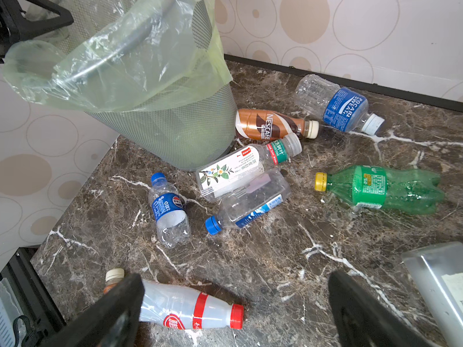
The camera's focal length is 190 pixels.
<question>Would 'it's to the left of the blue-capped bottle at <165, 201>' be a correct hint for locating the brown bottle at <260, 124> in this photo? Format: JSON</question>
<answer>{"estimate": "no"}</answer>
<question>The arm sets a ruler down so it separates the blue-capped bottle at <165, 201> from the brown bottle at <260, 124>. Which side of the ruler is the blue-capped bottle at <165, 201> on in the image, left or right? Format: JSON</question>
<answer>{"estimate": "left"}</answer>
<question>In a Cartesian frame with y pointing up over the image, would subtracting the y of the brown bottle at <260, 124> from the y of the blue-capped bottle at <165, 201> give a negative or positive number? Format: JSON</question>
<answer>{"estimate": "negative"}</answer>
